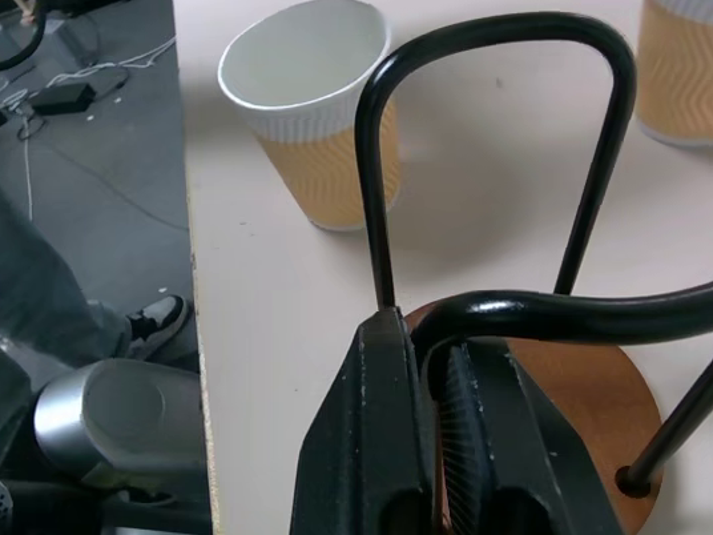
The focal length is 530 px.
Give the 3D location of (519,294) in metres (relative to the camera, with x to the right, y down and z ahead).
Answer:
(0.022, 0.004, 0.071)

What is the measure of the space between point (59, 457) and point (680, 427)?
352mm

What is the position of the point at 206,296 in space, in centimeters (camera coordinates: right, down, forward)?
(-7.6, 1.5, 26.8)

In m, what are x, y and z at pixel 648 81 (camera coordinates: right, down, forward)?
(0.134, -0.085, 0.237)

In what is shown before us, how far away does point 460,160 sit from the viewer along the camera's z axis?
0.28 meters

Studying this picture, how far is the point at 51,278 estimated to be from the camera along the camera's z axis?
2.887ft

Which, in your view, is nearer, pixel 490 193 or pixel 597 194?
pixel 597 194

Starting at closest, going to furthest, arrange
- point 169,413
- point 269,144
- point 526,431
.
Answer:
point 526,431 < point 269,144 < point 169,413

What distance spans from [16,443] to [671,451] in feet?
1.19

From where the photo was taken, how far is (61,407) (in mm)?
341

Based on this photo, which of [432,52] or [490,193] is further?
[490,193]

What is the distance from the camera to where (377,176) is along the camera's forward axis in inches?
4.77

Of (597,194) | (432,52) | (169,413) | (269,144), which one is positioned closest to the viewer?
(432,52)

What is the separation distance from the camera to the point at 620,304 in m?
0.07

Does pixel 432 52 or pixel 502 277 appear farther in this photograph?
pixel 502 277

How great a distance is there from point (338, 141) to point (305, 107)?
0.075 ft

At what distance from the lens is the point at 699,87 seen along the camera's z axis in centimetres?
22.3

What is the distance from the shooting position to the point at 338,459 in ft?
0.21

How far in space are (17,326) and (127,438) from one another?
667mm

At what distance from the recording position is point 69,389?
0.35m

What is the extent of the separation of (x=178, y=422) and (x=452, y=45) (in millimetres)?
350

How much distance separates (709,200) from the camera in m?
0.23

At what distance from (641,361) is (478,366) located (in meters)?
0.15
